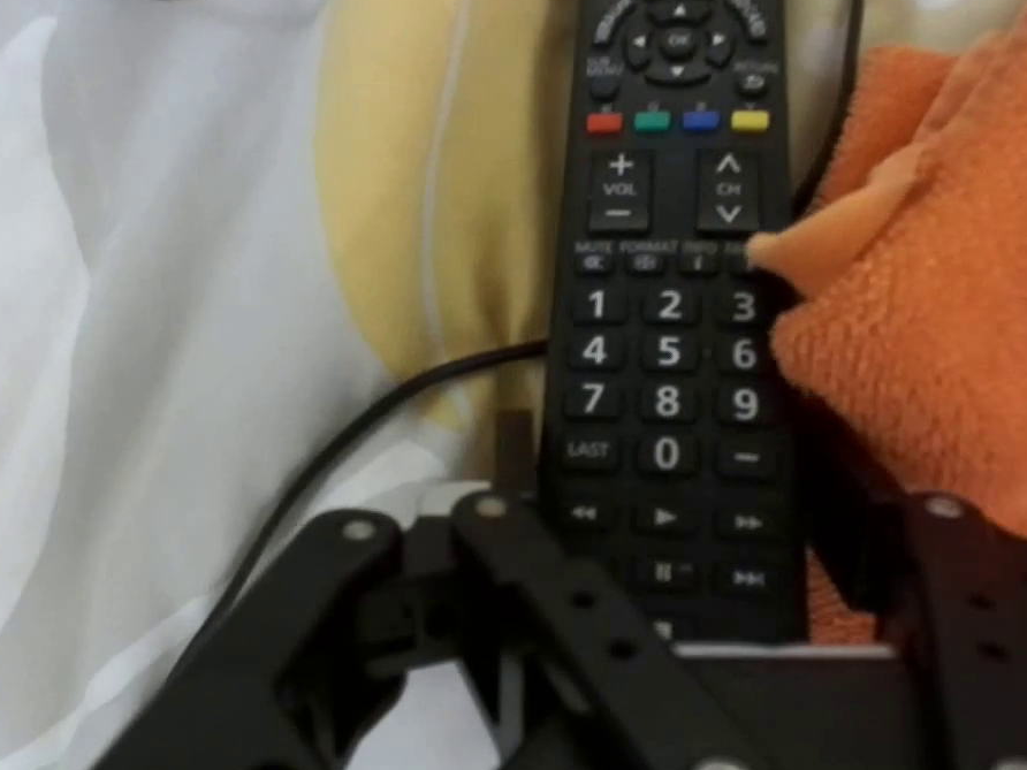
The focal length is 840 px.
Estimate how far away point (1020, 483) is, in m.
0.144
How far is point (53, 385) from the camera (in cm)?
19.8
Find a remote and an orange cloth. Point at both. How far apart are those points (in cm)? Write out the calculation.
Remote: at (666, 434), depth ≈ 16.2 cm
Orange cloth: at (1009, 264), depth ≈ 14.2 cm
Offset in the image plane ≈ 6.2 cm
Depth offset = 16.2 − 14.2 = 2.0 cm
Distance = √(offset in the image plane² + depth offset²) = √(6.2² + 2.0²) = 6.5 cm
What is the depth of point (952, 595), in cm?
9.6
